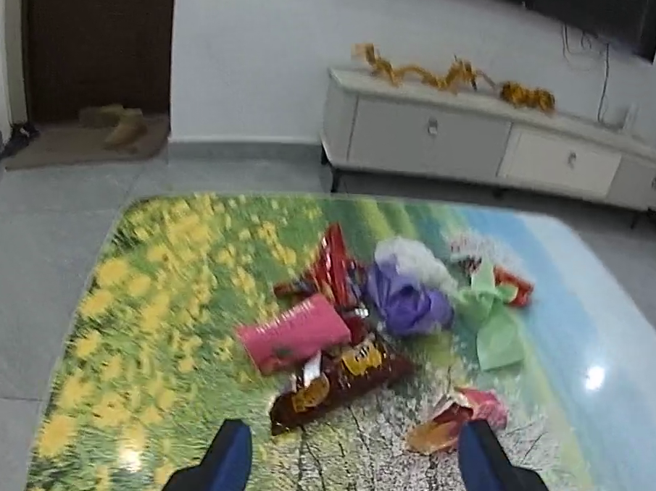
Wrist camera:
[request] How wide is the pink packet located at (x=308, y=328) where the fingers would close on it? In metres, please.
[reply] ~0.037 metres
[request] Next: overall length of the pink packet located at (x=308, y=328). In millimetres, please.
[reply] ~68 millimetres
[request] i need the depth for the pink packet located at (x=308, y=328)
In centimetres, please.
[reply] ~30.6 centimetres
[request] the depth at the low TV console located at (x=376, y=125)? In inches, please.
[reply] ~54.3 inches
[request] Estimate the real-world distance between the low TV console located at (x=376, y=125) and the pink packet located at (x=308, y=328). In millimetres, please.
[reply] ~1245 millimetres
